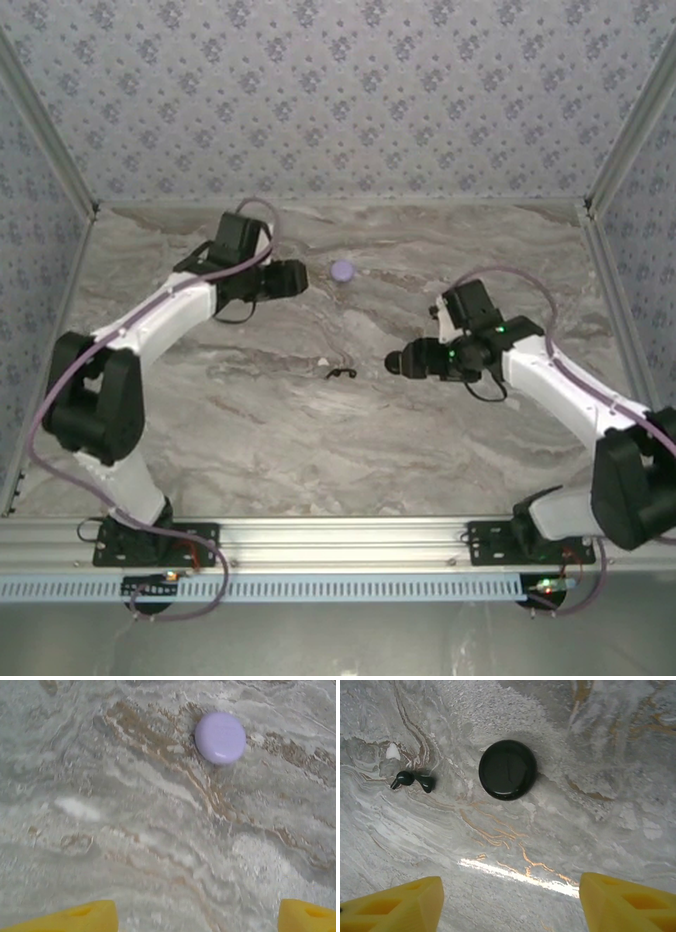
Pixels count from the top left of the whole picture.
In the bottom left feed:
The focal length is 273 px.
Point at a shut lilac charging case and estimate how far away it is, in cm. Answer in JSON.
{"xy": [220, 737], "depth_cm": 24.2}
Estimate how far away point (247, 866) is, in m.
0.256
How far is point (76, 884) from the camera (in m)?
0.196
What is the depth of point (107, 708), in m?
0.225
